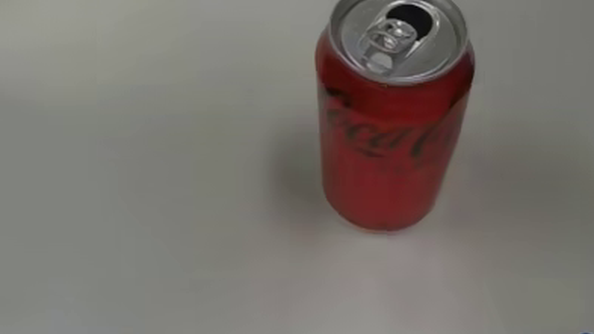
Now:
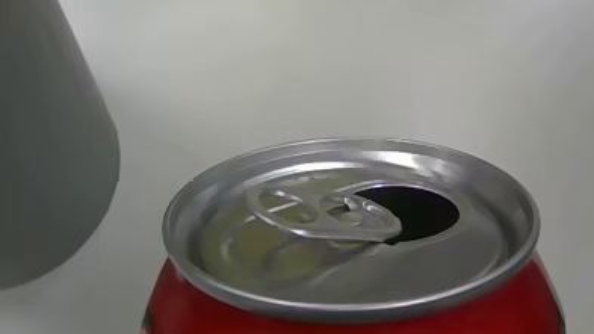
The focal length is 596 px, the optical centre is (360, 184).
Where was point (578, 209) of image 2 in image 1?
[487, 56]
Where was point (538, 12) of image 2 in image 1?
out of view
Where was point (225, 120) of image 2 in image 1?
[94, 89]
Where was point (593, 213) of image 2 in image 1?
[505, 55]
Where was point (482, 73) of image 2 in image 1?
out of view
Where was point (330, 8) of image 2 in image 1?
out of view
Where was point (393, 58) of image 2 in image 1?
out of view
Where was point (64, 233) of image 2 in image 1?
out of view
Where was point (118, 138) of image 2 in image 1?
out of view
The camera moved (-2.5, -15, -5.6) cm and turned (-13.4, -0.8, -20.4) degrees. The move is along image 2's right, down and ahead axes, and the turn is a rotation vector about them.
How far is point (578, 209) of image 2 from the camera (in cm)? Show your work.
Match in image 1: (487, 56)
Lens distortion: small
Without the rotation = (487, 56) rotated by (13.4, 0.8, 20.4) degrees = (570, -38)
Parallax in y = -38 - 209 = -247 px
Pixels from centre = -38 - 184 = -222 px
Depth = (focal length * move down - pixels from centre * move ahead) / parallax = (596 * (-15) - (-222) * (-5.6)) / (-247) = (-8940 - 1243.2) / (-247) = -10183.2 / (-247) = 41.2 cm
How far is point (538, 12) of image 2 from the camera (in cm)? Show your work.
Match in image 1: out of view, so can't triangulate
Estimated depth: about 45.1 cm
